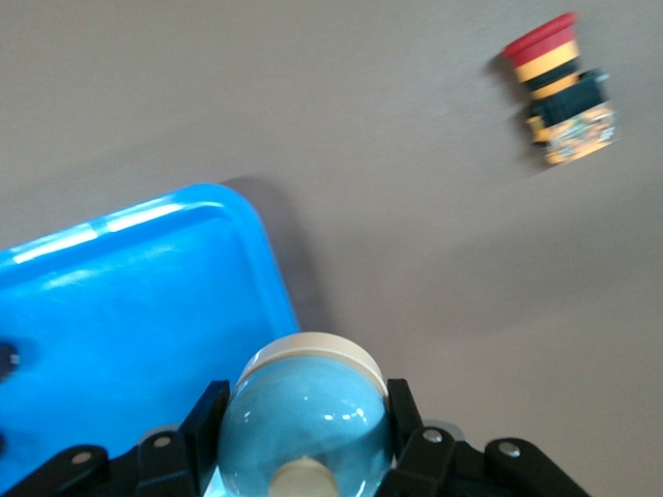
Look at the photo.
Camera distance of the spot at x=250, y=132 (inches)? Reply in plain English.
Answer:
It's roughly 10.6 inches from the lens.
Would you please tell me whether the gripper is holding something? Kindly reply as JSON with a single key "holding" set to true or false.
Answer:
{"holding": true}
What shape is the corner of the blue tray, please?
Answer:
Smoothly rounded
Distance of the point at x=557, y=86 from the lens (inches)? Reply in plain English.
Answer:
Approximately 8.8 inches.
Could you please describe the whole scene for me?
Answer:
A black gripper is holding a shiny light-blue rounded object with a cream-coloured rim, above a plain greyish surface. A bright blue plastic tray is on the left, partly out of view. A small object with red, yellow and black bands lies on the surface at the upper right.
